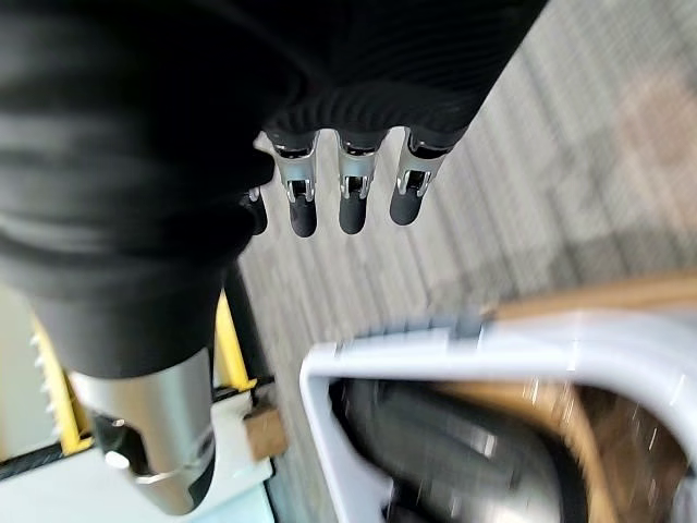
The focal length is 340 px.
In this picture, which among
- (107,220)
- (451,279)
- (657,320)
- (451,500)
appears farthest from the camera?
(451,279)

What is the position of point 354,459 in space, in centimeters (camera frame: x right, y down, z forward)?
(2.7, 21.3, 40.6)

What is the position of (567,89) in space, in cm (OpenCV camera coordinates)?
(28.5, -22.8, 41.6)

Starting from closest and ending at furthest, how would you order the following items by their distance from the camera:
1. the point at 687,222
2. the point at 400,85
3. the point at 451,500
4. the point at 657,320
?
the point at 400,85, the point at 657,320, the point at 451,500, the point at 687,222

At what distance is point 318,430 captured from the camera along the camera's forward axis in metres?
0.416

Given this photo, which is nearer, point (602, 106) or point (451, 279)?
point (602, 106)

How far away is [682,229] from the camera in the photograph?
14.68 inches

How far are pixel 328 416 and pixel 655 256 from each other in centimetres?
42.6

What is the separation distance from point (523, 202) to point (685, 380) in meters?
0.387

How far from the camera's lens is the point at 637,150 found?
384 millimetres

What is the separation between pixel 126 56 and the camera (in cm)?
4.0

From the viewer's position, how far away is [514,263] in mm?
534

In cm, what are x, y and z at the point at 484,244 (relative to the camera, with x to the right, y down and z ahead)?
(24.9, -5.5, 56.4)

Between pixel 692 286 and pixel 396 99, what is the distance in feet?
1.266

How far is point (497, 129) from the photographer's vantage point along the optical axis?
0.493 metres

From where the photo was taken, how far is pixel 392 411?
1.092 feet

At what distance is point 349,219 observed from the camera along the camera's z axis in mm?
182

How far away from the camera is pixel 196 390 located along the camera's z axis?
0.071 meters

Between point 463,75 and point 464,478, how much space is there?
0.305 meters

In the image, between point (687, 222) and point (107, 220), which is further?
point (687, 222)

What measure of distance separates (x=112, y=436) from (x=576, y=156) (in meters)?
0.534

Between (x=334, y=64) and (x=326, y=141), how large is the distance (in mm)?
779
